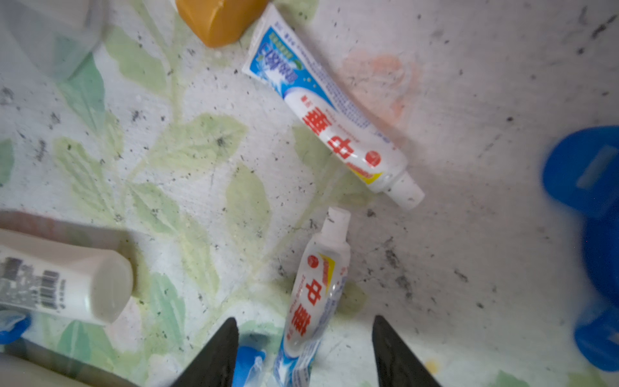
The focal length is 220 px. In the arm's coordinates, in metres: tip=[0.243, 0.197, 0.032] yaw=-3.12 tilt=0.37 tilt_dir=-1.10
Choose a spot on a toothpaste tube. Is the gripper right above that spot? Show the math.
Toothpaste tube: at (318, 285)
Going straight down, the gripper lands at: (308, 313)
Error right in the picture ≈ 0.004 m
Error up in the picture ≈ 0.012 m
Picture right, in the arm's axes = (cos(yaw), sin(yaw)) = (cos(-3.12), sin(-3.12)) = (-1.000, -0.022)
Picture up, in the arm's axes = (-sin(yaw), cos(yaw)) = (0.022, -1.000)
Move = error right × picture right + error up × picture up = 0.004 × (-1.000, -0.022) + 0.012 × (0.022, -1.000) = (-0.004, -0.012) m
Target = tip + move = (0.243, 0.197) + (-0.004, -0.012) = (0.239, 0.185) m
Length of the move = √((-0.004)² + (-0.012)²) = 0.013 m
Lined up (within 0.02 m)? 0.013 < 0.02, so yes
